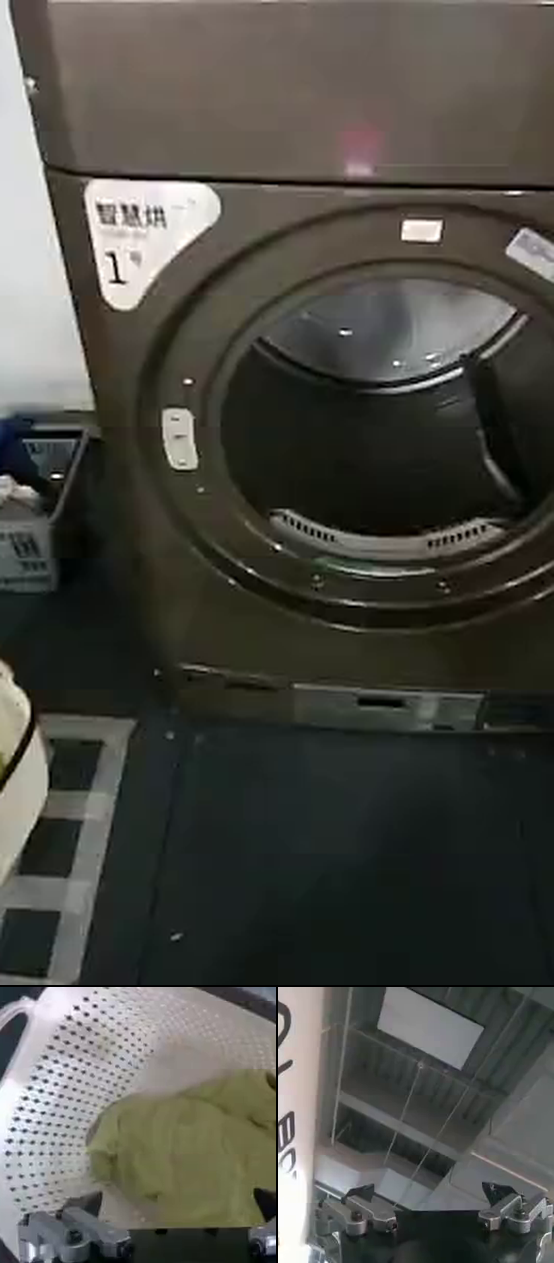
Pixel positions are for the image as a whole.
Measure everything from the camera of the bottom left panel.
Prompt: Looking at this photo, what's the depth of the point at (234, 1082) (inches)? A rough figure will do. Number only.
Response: 16

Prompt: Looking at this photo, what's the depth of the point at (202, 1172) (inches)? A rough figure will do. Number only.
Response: 17

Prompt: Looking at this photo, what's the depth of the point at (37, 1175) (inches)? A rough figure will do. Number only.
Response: 17

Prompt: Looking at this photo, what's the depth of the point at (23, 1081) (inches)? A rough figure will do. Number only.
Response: 15

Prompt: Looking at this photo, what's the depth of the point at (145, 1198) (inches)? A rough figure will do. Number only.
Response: 19

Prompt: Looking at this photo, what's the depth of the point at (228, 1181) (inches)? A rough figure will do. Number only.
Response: 17

